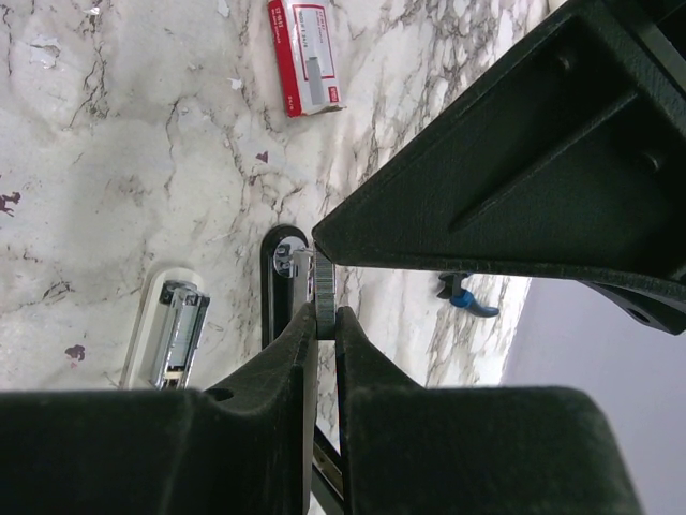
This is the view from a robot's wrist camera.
What's the 3D distance the point at x=160, y=237 to the point at x=333, y=236 (centimeters)? Use a full sentence.
The Euclidean distance from the point at x=160, y=237 to the point at x=333, y=236 measures 15.6 cm.
Give the depth of the point at x=626, y=400 relative to the camera. [centimeters] Use a full sentence.
The range from the camera to the point at x=626, y=400 is 54.2 cm.
Tell me which of the point at x=289, y=135 and the point at x=48, y=58 is more distant from the lens. Use a full sentence.
In this photo, of the point at x=289, y=135 and the point at x=48, y=58, the more distant one is the point at x=289, y=135.
From where this photo was taken, how far away is the point at x=50, y=209 (centimeters)? Use a full sentence.
The range from the camera to the point at x=50, y=209 is 19.4 cm.
Check: the point at x=176, y=385 nearer than 10 cm to camera? True or false?
false
camera to the point at x=333, y=236 distance pls
[centimeters] Tell me briefly.
The depth of the point at x=333, y=236 is 11.3 cm.
What is the distance between the point at x=48, y=58 and the point at x=626, y=400, measured point to point (centimeters)? Use a full sentence.
A straight line from the point at x=48, y=58 to the point at x=626, y=400 would be 67.1 cm long.
Camera-to-point at x=160, y=237 range (centimeters)? Use a full sentence.
Looking through the camera, the point at x=160, y=237 is about 23.2 cm away.
